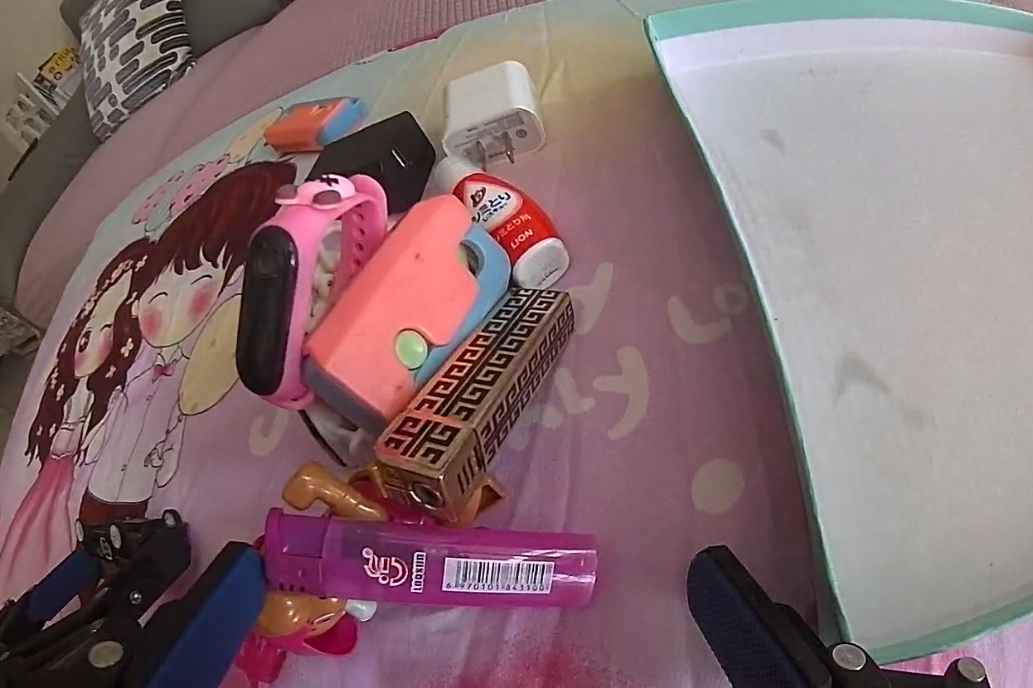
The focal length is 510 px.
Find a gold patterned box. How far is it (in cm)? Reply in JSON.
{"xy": [477, 406], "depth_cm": 11.9}
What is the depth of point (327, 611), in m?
0.124
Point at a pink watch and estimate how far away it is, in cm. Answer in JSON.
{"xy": [281, 302], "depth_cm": 11.4}
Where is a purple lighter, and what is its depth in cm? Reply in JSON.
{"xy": [429, 563], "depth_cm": 11.2}
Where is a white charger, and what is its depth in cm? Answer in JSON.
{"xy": [492, 114], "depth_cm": 18.4}
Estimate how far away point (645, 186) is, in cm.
16.7
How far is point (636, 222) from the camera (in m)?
0.163
